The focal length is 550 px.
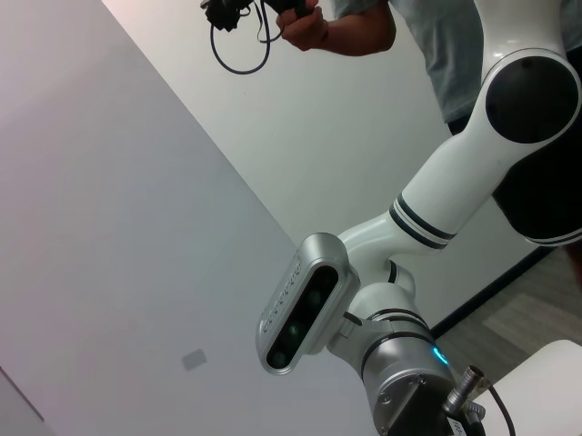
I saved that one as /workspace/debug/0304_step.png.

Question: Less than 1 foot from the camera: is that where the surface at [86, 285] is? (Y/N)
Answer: N.

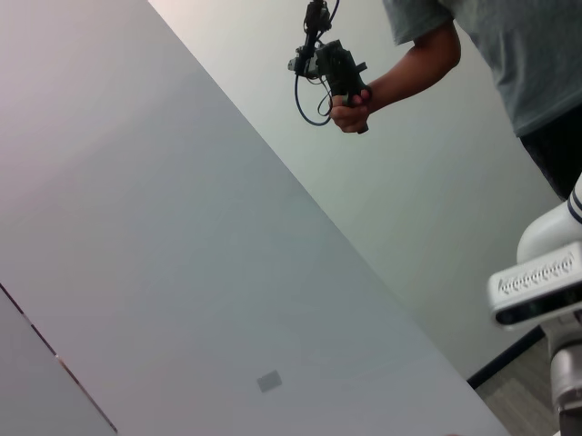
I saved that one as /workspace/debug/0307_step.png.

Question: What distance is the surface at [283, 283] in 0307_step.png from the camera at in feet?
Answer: Around 2.5 feet.

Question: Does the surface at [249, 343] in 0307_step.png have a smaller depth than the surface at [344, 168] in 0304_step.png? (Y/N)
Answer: Y.

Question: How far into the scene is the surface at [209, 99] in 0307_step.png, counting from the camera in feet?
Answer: Around 2.6 feet.

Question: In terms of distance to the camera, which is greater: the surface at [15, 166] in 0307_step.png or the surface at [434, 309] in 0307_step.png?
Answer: The surface at [434, 309] in 0307_step.png.

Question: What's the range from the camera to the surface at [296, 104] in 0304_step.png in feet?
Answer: Around 7.8 feet.

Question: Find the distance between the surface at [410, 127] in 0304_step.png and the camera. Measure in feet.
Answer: Around 8.0 feet.

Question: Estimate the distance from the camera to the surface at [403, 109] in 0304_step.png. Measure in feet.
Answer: Around 8.0 feet.

